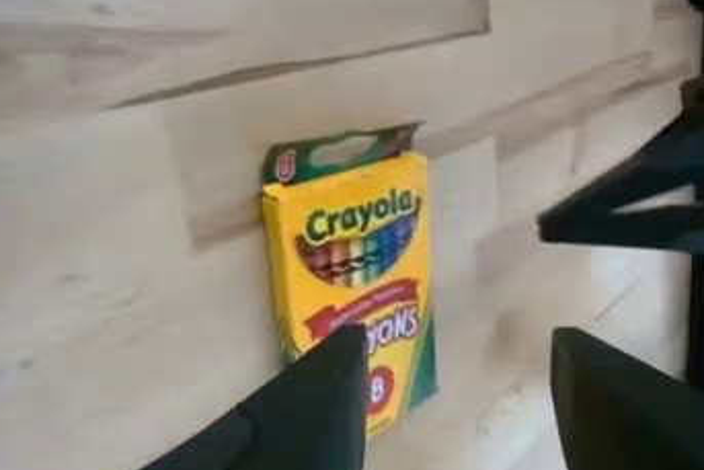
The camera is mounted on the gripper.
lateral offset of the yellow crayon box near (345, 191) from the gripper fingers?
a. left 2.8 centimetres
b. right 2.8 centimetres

a

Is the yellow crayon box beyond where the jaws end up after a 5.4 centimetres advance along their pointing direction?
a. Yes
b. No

a

